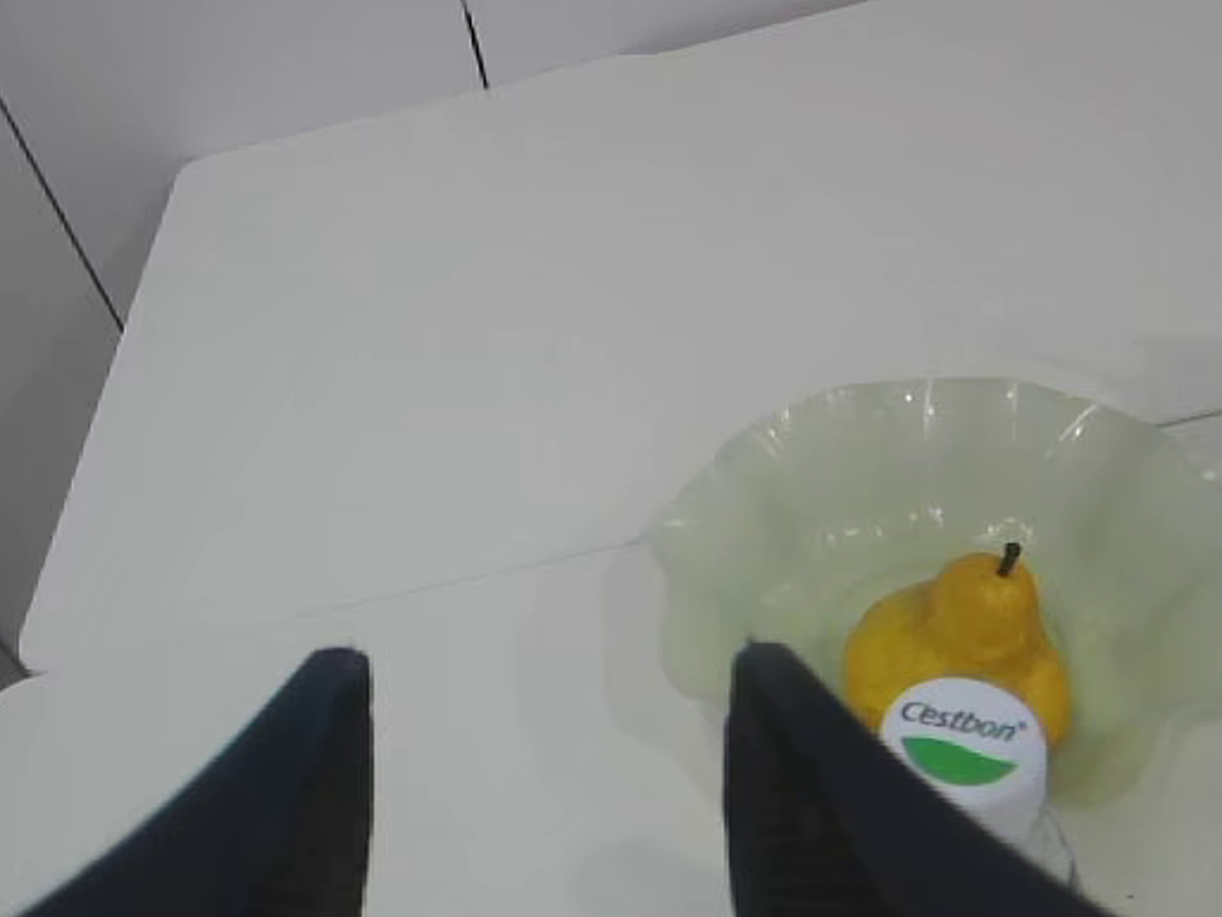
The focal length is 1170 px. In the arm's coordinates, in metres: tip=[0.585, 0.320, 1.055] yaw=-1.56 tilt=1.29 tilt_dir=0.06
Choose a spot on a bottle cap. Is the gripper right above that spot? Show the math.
Bottle cap: pixel (965, 734)
Where the gripper would land: below the picture
Error right in the picture ≈ 0.069 m
Error up in the picture ≈ 0.076 m
Picture right, in the arm's axes = (cos(yaw), sin(yaw)) = (cos(-1.56), sin(-1.56)) = (0.011, -1.000)
Picture up, in the arm's axes = (-sin(yaw), cos(yaw)) = (1.000, 0.011)
Move = error right × picture right + error up × picture up = 0.069 × (0.011, -1.000) + 0.076 × (1.000, 0.011) = (0.077, -0.068) m
Target = tip + move = (0.585, 0.320) + (0.077, -0.068) = (0.662, 0.252) m
Length of the move = √(0.077² + (-0.068)²) = 0.103 m
Lined up (within 0.02 m)? 0.103 ≥ 0.02, so no
